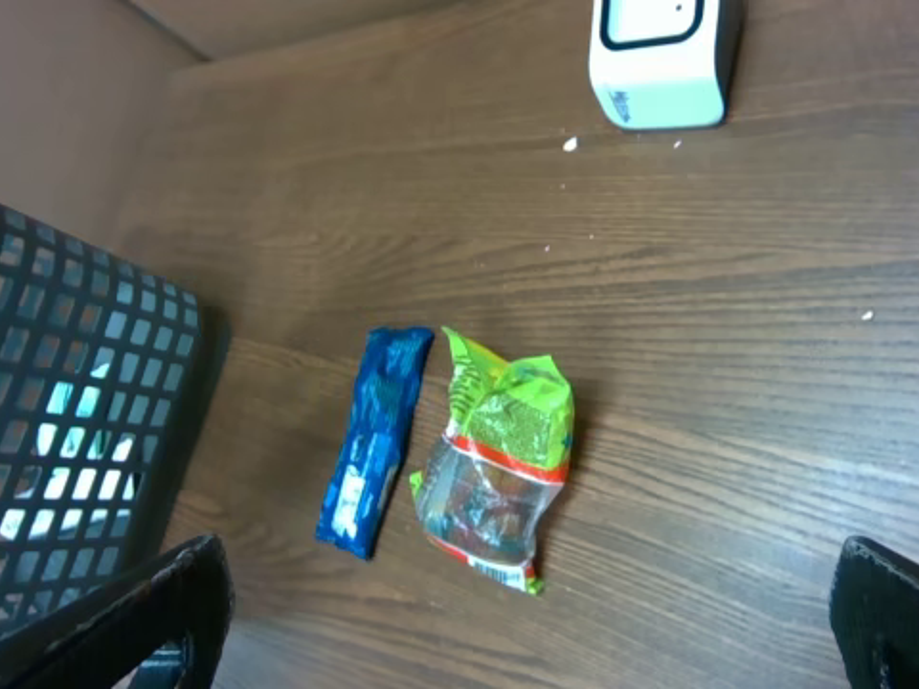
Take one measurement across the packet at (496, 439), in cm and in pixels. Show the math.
True size: about 13.6 cm
Edge pixels: (468, 564), (515, 362)
Apparent size = sqrt((515 - 468)^2 + (564 - 362)^2) = 207 px
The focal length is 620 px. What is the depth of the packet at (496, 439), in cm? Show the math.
Distance = focal length * true size / apparent size = 620 * 13.6 / 207 = 40.7 cm
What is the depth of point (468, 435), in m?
0.412
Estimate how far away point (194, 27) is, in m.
0.853
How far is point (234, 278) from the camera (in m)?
0.695
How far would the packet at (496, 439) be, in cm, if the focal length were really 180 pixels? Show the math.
Distance = focal length * true size / apparent size = 180 * 13.6 / 207 = 11.8 cm
